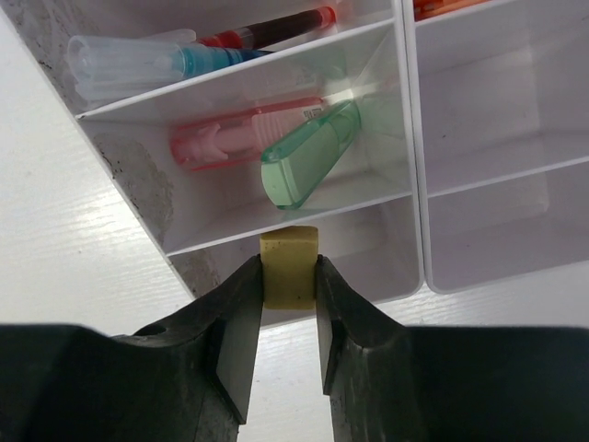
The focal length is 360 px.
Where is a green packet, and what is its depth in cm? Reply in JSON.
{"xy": [304, 157], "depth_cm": 14.6}
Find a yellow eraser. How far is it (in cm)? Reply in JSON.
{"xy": [289, 260], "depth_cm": 13.5}
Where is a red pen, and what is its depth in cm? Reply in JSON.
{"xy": [271, 25], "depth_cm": 15.3}
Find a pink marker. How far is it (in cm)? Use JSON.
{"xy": [225, 138], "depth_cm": 16.3}
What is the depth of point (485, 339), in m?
0.033
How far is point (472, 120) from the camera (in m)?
0.201
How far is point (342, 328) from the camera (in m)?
0.076
